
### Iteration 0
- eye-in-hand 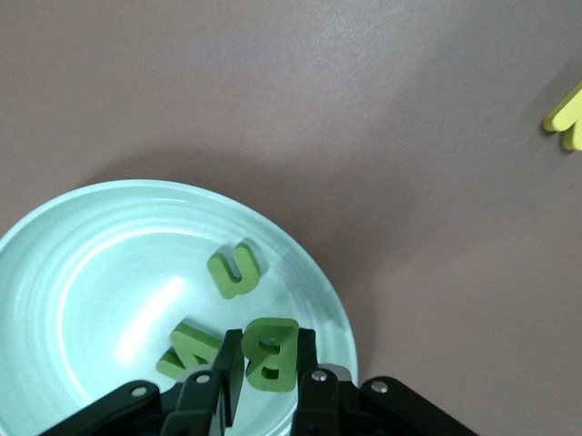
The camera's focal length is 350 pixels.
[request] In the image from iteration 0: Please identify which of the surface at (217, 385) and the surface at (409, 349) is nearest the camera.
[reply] the surface at (217, 385)
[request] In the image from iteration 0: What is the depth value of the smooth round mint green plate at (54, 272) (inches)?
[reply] 7.4 inches

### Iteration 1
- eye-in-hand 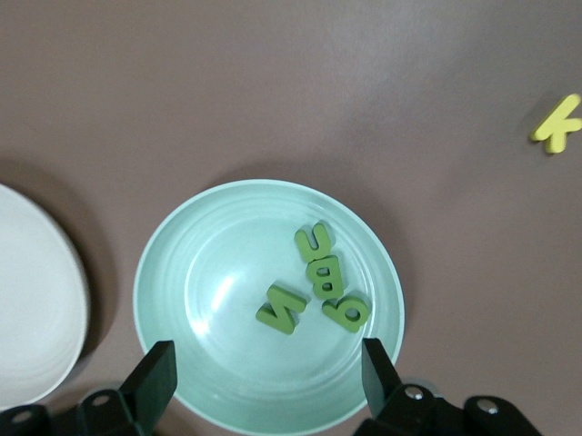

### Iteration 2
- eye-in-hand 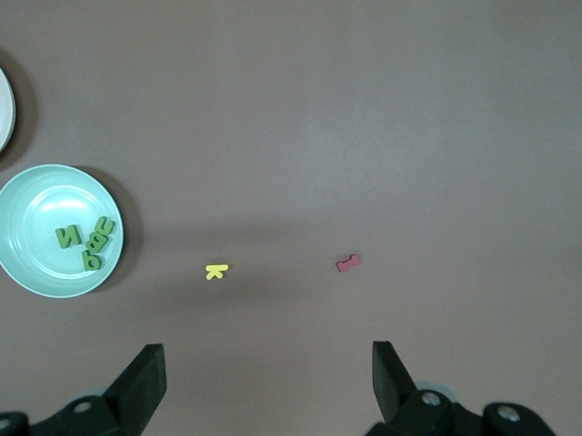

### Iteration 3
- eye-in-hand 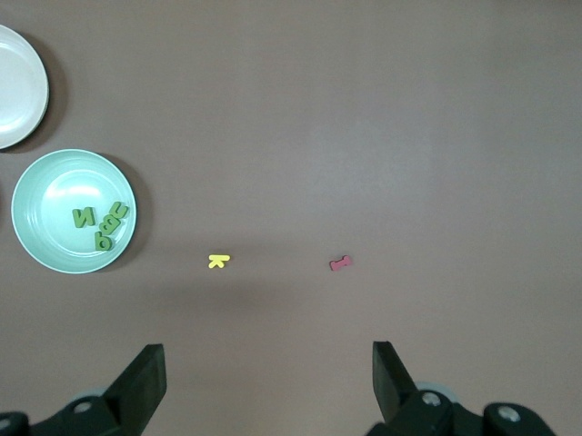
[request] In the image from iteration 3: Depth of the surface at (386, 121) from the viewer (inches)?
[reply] 22.4 inches
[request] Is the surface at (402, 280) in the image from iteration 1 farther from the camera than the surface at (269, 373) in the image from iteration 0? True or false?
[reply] true
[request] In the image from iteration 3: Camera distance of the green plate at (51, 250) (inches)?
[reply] 22.4 inches
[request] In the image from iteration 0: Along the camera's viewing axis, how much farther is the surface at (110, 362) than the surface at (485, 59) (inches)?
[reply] 1.6 inches
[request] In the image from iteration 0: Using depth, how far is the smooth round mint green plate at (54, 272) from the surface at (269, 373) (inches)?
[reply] 5.0 inches
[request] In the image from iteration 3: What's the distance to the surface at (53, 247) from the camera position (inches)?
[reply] 22.5 inches
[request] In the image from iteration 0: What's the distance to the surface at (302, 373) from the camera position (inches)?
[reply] 4.8 inches
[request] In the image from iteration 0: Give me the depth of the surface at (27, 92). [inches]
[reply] 6.9 inches
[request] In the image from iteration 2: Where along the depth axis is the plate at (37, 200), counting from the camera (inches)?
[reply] 20.8 inches
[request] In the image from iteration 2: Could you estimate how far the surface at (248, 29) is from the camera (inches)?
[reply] 19.8 inches
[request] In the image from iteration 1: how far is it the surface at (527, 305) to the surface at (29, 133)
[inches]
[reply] 16.0 inches
